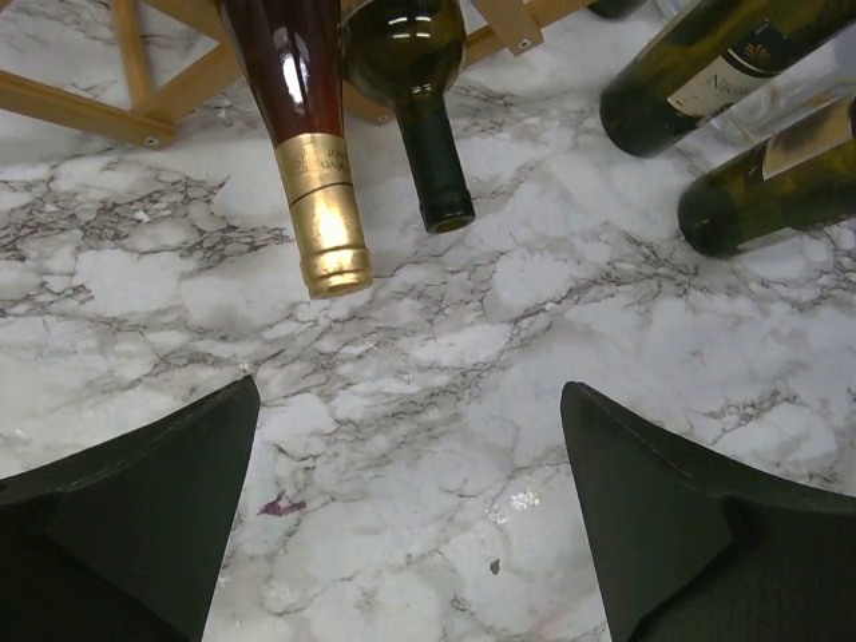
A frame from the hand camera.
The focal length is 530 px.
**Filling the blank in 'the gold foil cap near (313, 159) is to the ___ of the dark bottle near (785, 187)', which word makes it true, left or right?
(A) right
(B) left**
B

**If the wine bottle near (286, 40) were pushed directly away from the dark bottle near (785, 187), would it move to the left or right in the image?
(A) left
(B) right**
A

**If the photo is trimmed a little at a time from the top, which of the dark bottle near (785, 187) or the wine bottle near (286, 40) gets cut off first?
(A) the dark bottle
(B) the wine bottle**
B

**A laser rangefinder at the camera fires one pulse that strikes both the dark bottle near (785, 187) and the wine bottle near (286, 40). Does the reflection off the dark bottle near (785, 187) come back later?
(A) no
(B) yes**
B

